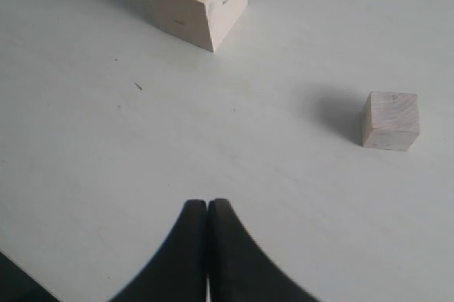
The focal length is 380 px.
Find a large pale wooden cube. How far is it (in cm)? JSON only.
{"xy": [201, 19], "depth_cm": 40.8}
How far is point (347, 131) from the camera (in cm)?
38.1
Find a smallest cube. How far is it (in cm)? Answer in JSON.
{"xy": [390, 120], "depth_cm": 33.6}
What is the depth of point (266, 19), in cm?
46.0
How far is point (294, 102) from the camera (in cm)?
40.4
